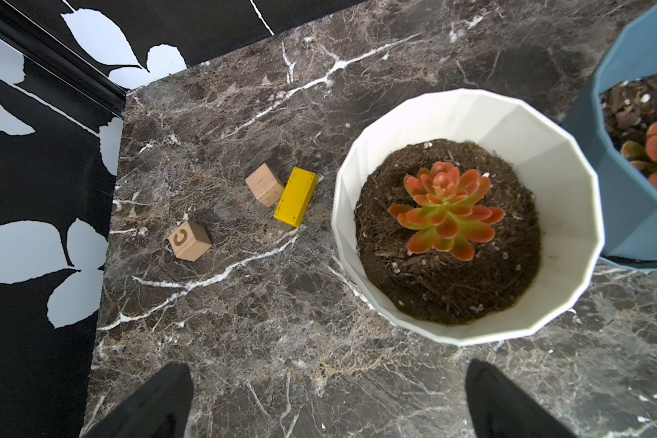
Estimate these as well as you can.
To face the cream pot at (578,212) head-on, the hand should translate 132 mm right and 21 mm up.
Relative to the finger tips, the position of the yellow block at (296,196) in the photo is higher.
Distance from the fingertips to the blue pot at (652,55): 273 mm.
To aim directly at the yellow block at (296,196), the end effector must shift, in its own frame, down.
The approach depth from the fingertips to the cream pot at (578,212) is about 70 mm.
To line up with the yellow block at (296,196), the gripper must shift left.
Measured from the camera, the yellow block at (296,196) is 312 mm away.
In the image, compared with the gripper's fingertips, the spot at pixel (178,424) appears lower.
